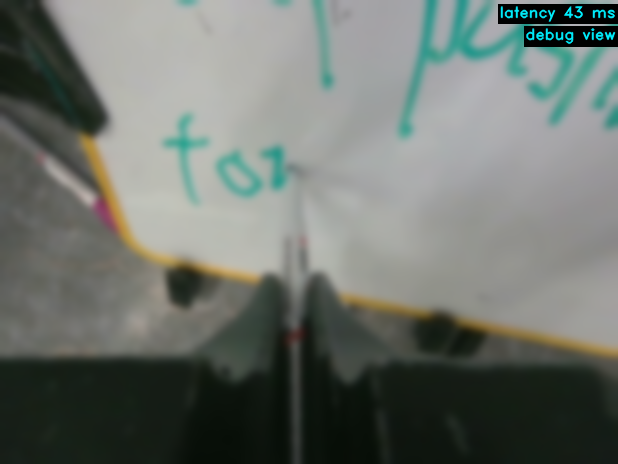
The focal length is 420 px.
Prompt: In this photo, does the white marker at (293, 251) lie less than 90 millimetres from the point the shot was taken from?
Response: no

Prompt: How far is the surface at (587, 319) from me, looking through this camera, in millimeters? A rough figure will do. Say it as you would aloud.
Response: two hundred fifteen millimetres

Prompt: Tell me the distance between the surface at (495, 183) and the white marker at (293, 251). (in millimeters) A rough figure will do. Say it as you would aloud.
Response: eighty-seven millimetres

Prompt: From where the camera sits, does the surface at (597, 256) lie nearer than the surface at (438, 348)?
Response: yes

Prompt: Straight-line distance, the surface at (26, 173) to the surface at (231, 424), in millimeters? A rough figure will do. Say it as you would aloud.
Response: two hundred ninety-seven millimetres

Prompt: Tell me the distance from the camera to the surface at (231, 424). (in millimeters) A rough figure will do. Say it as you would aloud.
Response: fifty-two millimetres

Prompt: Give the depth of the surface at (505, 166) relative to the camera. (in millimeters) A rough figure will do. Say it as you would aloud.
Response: one hundred sixty millimetres

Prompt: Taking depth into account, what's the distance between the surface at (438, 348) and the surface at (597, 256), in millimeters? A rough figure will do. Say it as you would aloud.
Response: ninety-six millimetres

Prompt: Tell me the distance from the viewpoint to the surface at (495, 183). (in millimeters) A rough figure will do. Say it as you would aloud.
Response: one hundred sixty-seven millimetres

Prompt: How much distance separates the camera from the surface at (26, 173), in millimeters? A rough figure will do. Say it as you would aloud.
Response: two hundred seventy-eight millimetres

